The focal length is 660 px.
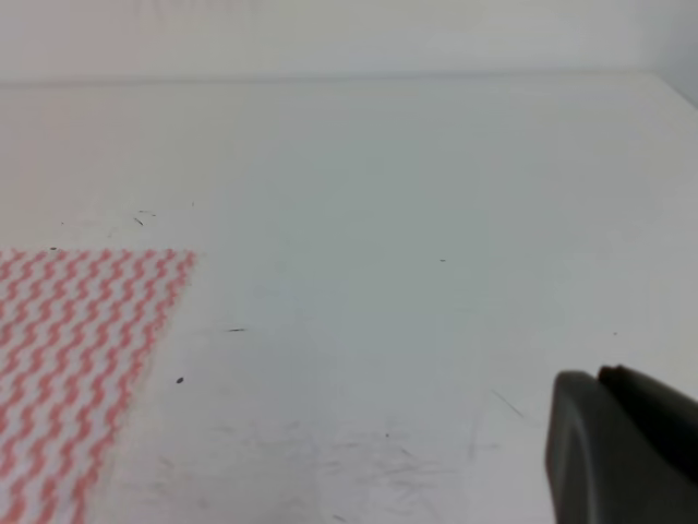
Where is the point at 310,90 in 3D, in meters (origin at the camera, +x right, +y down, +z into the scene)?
(-0.027, -0.197, 0.683)

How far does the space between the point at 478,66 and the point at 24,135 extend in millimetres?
452

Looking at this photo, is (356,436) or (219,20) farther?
(219,20)

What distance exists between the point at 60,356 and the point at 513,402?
228mm

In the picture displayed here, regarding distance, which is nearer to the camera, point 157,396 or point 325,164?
point 157,396

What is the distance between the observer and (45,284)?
1.316 feet

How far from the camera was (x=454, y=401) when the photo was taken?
0.31 metres

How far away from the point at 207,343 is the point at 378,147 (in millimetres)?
274

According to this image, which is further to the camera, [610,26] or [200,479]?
[610,26]

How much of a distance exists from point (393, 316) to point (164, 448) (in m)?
0.14

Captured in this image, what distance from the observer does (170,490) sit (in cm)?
27.3

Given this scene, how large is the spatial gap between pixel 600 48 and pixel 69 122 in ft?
1.74

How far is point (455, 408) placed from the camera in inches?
12.00

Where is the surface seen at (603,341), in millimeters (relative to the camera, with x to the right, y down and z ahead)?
(136, 30, 341)

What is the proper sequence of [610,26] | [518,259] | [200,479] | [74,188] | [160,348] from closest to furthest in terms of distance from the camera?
[200,479], [160,348], [518,259], [74,188], [610,26]

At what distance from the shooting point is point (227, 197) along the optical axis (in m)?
0.49

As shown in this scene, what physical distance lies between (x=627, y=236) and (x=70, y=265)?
13.87 inches

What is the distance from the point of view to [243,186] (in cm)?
50.9

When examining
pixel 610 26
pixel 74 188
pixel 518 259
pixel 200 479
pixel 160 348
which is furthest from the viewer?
pixel 610 26

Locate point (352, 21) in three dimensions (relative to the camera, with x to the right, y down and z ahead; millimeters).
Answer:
(16, -266, 681)

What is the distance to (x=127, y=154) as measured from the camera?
565 millimetres

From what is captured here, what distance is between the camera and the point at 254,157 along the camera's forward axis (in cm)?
55.2

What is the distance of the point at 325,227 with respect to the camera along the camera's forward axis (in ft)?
1.48
